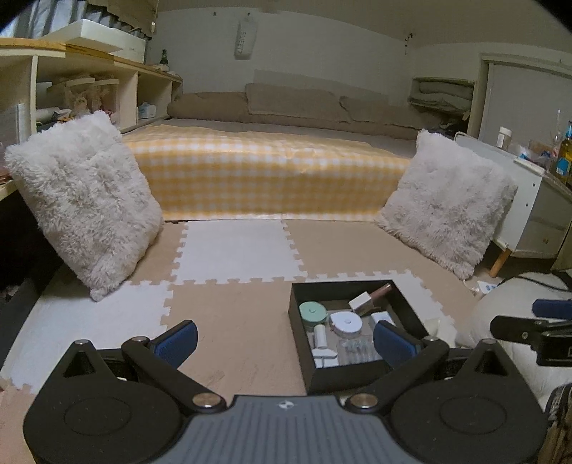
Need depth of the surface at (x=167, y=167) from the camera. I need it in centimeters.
64 centimeters.
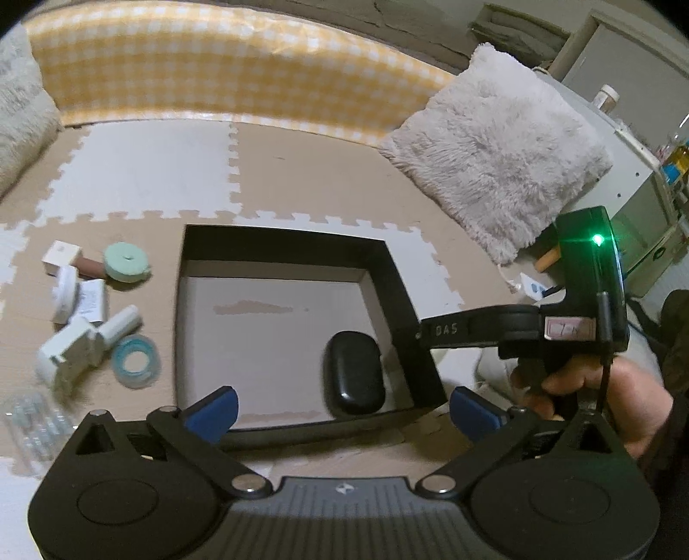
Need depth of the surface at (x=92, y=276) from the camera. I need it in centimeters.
25 centimeters.
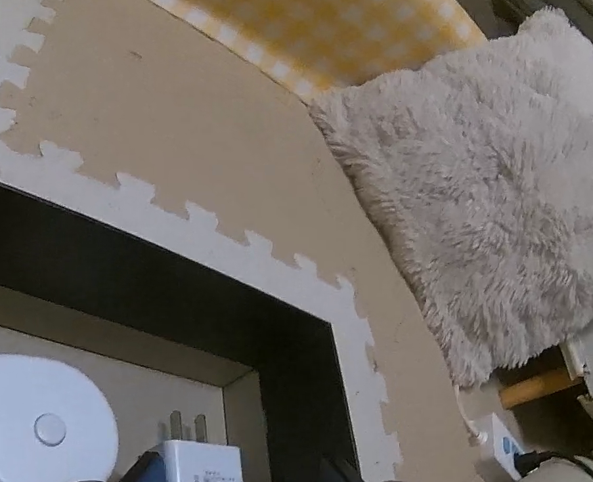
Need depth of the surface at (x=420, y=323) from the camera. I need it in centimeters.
47 centimeters.
